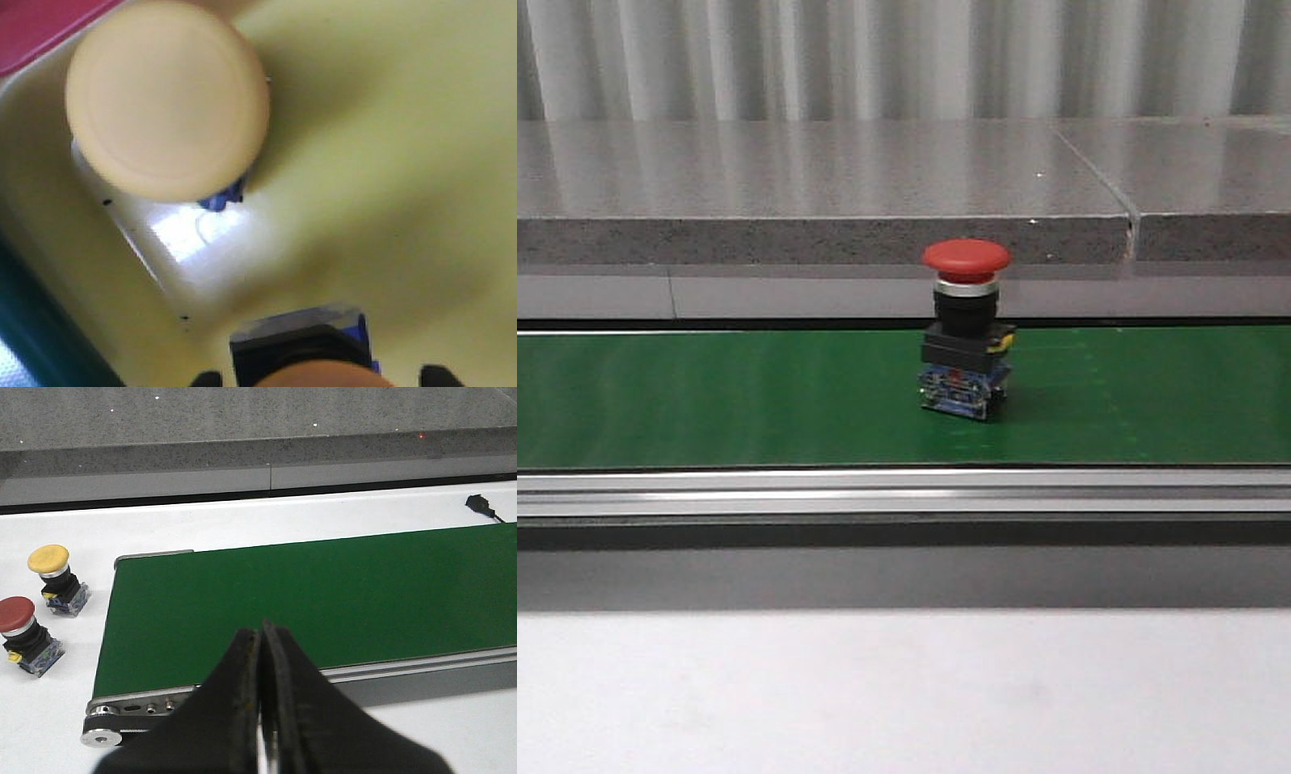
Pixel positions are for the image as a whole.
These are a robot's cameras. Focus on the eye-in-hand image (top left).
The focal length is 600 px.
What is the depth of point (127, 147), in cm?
11.9
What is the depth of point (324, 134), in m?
0.197
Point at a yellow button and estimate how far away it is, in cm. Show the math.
Pixel: (167, 101)
Edges: (66, 100), (268, 100)
Apparent span = 268 - 66 = 202 px
True span ≈ 3.9 cm
Distance = focal length × true span / apparent span = 600 × 3.9 / 202 = 11.6 cm
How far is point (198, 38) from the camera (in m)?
0.118
